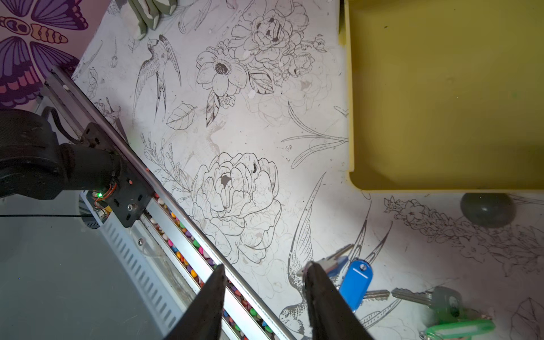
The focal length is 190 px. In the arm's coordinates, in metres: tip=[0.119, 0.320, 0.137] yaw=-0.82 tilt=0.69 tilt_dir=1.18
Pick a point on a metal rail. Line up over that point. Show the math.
Metal rail: pixel (176, 211)
Where the gripper would land: (306, 233)
Gap right in the picture ~ -0.188 m
Gap up in the picture ~ 0.018 m
Picture right, in the arm's axes = (cos(yaw), sin(yaw)) = (cos(-0.82), sin(-0.82)) = (0.682, -0.731)
Picture up, in the arm's axes = (-sin(yaw), cos(yaw)) = (0.731, 0.682)
Move = gap right * picture right + gap up * picture up = -0.188 * (0.682, -0.731) + 0.018 * (0.731, 0.682) = (-0.115, 0.150) m
Target = tip + move = (0.119, 0.320) + (-0.115, 0.150) = (0.004, 0.470) m
Distance to move = sqrt((-0.115)**2 + 0.150**2) = 0.189 m
Already lined up (within 0.02 m)? 0.189 >= 0.02, so no
